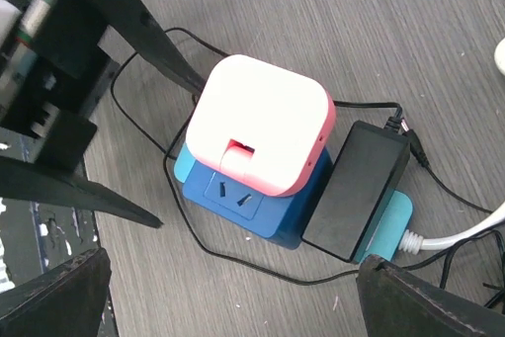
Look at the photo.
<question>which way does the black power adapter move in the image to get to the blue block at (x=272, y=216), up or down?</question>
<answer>down</answer>
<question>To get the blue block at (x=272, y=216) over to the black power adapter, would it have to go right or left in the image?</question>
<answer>right</answer>
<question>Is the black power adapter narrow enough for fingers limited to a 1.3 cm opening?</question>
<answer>no</answer>
